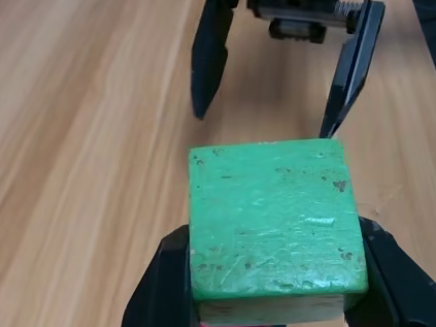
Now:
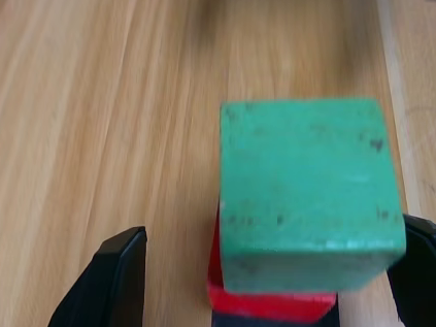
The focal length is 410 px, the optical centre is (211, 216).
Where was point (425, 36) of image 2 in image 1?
[362, 154]
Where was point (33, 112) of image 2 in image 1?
[82, 209]
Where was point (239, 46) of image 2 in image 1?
hidden
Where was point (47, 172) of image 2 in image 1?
[90, 251]
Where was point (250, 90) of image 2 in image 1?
hidden
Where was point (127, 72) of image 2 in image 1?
[148, 181]
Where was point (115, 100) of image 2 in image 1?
[139, 200]
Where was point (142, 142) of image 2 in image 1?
[156, 230]
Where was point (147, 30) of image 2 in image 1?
[164, 150]
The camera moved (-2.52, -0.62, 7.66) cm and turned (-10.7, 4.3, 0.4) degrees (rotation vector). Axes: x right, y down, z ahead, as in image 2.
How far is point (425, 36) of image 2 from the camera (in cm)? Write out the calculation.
Match in image 1: (362, 154)
Lens distortion: small
Corrected for the turn = (362, 154) rotated by (10.7, -4.3, -0.4) degrees = (333, 74)
Disparity in x = 333 − 425 = -92 px
Pixels from centre = 333 − 211 = 122 px
Depth = (focal length × move right − pixels from centre × move ahead) / disparity = (410 × (-2.52) − 122 × 7.66) / (-92) = (-1033.2 − 934.52) / (-92) = -1967.72 / (-92) = 21.4 cm
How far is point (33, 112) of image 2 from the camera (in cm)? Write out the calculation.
Match in image 1: (82, 209)
Lens distortion: small
Corrected for the turn = (82, 209) rotated by (10.7, -4.3, -0.4) degrees = (44, 131)
Disparity in y = 131 − 112 = 19 px
Pixels from centre = 131 − 216 = -85 px
Depth = (focal length × move down − pixels from centre × move ahead) / disparity = (410 × (-0.62) − (-85) × 7.66) / 19 = (-254.2 − (-651.1)) / 19 = 396.9 / 19 = 20.9 cm
